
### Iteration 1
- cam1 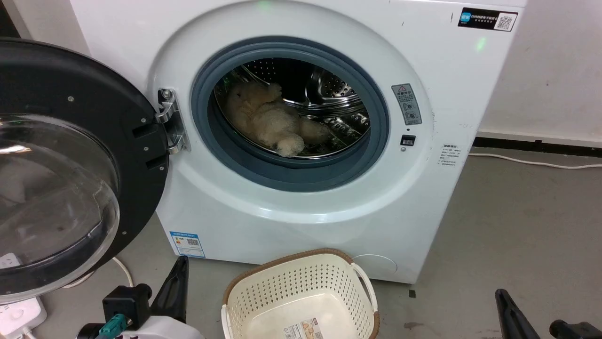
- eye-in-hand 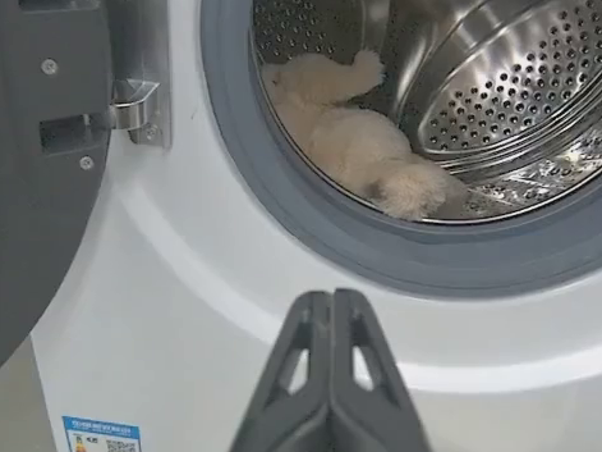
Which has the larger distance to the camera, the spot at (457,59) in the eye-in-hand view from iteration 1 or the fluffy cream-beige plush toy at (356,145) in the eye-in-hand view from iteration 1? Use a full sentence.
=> The farther one is the spot at (457,59) in the eye-in-hand view from iteration 1.
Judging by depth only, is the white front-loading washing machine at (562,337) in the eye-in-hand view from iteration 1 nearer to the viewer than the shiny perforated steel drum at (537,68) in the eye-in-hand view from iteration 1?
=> Yes.

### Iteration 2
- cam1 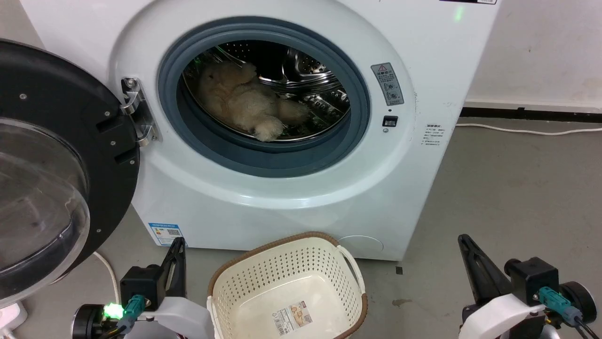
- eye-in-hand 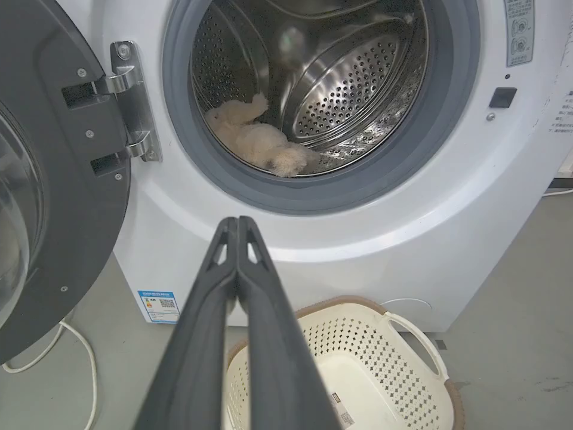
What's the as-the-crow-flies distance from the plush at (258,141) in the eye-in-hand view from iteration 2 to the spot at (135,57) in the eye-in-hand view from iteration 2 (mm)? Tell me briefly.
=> Around 264 mm, point to point.
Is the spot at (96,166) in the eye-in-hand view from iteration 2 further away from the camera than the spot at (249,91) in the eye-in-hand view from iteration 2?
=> No.
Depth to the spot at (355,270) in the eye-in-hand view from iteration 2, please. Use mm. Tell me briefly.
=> 508 mm.
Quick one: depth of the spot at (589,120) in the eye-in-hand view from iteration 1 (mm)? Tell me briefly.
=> Roughly 796 mm.
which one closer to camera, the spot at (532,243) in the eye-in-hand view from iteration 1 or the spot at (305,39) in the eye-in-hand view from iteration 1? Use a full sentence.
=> I'd say the spot at (532,243) in the eye-in-hand view from iteration 1.
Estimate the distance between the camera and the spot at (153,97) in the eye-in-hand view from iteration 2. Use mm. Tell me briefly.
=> 349 mm, roughly.
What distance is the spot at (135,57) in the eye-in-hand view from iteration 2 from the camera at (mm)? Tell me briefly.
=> About 317 mm from the camera.
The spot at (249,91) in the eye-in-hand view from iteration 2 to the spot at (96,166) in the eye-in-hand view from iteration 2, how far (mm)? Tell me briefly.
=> My estimate is 344 mm.
